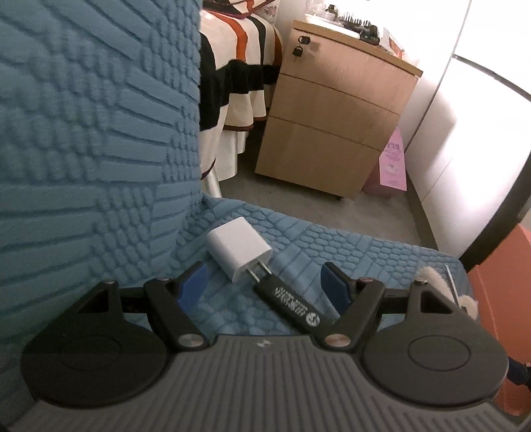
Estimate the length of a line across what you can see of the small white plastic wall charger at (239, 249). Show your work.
Actual span ≈ 4.8 cm
Opposite edges: (220, 225), (255, 269)
Span in the image = √((255 − 220)² + (269 − 225)²) = 56 px
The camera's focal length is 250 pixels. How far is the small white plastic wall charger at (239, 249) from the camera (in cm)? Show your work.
Distance from the camera = focal length × actual span / span in the image = 250 × 4.8 / 56 = 21.4 cm
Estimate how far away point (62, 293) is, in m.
0.08
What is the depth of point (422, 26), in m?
0.73
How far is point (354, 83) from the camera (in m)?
0.63
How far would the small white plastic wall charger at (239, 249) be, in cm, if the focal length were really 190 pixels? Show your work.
Distance from the camera = focal length × actual span / span in the image = 190 × 4.8 / 56 = 16.3 cm
